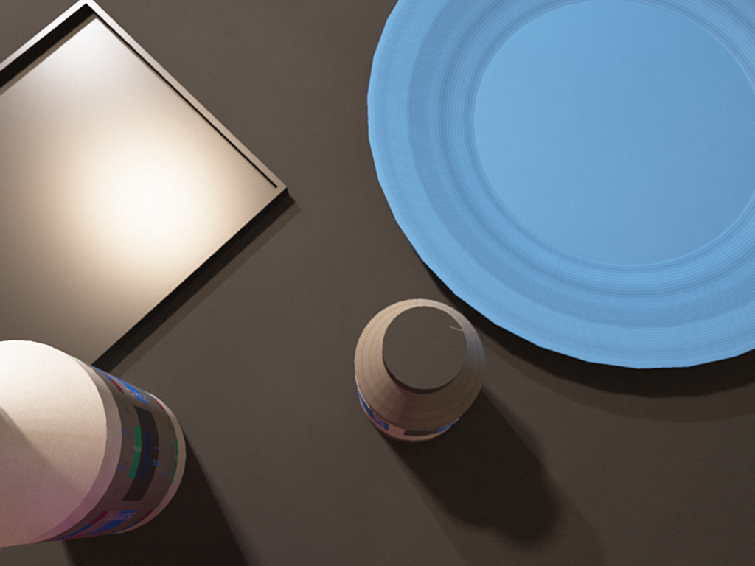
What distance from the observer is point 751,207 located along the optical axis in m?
0.404

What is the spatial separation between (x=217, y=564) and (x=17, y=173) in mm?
221

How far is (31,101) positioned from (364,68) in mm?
177

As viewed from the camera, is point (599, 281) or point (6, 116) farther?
point (6, 116)

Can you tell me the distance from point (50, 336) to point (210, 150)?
12.2cm

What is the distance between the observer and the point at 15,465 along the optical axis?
0.240 meters

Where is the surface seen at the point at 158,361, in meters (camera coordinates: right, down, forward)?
(-0.106, 0.038, 0.388)

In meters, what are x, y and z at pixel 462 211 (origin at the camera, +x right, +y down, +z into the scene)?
(0.042, -0.035, 0.397)

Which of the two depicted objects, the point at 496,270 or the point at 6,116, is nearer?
the point at 496,270

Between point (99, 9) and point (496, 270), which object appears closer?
point (496, 270)

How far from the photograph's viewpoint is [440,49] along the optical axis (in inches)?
16.54

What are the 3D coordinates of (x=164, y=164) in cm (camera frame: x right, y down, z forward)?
(-11.0, -6.1, 41.3)

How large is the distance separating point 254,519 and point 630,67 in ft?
0.988

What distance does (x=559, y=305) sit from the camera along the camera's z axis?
1.250ft

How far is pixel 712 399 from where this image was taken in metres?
0.384

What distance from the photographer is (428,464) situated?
1.232 feet

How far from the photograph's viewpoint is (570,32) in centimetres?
43.2

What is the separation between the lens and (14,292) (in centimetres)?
39.5

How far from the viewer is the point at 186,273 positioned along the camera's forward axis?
389 millimetres

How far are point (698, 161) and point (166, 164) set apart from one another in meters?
0.275

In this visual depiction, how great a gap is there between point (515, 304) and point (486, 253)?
30mm
